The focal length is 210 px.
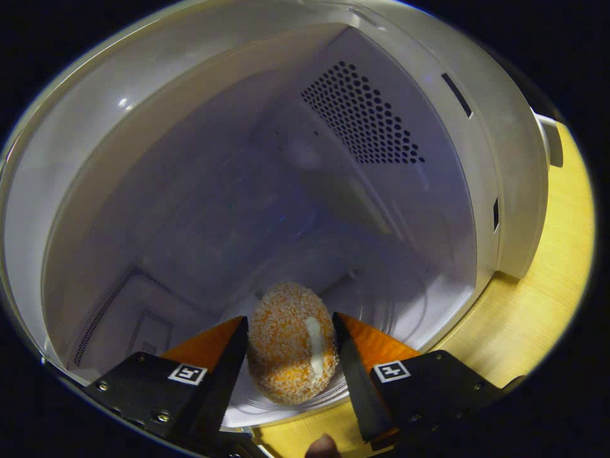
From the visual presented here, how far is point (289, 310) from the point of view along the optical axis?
0.355ft

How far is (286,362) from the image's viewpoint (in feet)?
0.279

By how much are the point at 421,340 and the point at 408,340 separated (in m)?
0.010

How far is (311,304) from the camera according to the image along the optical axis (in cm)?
11.5

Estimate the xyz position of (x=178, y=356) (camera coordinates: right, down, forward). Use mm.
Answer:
(-59, 69, 64)

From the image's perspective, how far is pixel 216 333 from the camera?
9.9 centimetres

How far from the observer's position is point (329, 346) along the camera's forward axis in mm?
98

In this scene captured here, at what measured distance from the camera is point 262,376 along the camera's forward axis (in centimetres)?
8.4

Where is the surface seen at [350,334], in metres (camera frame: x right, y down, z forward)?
(0.027, 0.068, 0.100)

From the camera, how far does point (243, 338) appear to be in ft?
0.339

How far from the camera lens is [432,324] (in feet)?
0.338

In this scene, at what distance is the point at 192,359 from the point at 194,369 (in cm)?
1.5

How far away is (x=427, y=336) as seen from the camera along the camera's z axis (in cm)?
9.9

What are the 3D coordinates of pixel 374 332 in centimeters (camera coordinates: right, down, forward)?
(4.2, 6.8, 10.1)
